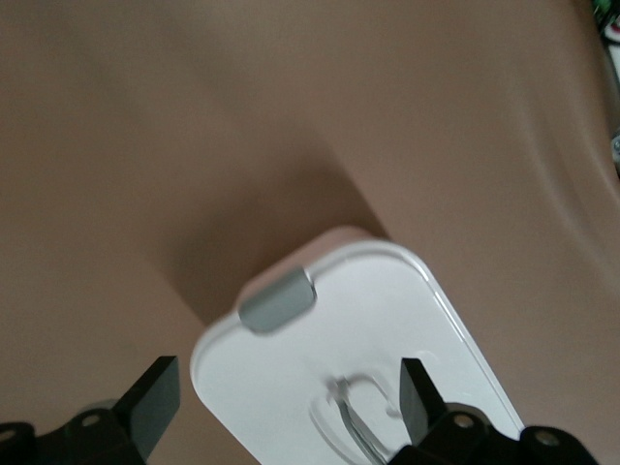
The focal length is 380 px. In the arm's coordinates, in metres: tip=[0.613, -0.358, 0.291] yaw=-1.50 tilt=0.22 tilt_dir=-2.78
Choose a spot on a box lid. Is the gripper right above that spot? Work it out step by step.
Box lid: pixel (320, 319)
Going straight down, the gripper lands at: (287, 216)
Gap right in the picture ≈ 0.024 m
Gap up in the picture ≈ -0.052 m
Picture right, in the arm's axes = (cos(yaw), sin(yaw)) = (cos(-1.50), sin(-1.50)) = (0.071, -0.997)
Picture up, in the arm's axes = (-sin(yaw), cos(yaw)) = (0.997, 0.071)
Move = gap right · picture right + gap up · picture up = 0.024 · (0.071, -0.997) + (-0.052) · (0.997, 0.071) = (-0.050, -0.028) m
Target = tip + move = (0.613, -0.358) + (-0.050, -0.028) = (0.563, -0.386) m
Distance to move = √((-0.050)² + (-0.028)²) = 0.057 m
Lined up (within 0.02 m)? 0.057 ≥ 0.02, so no
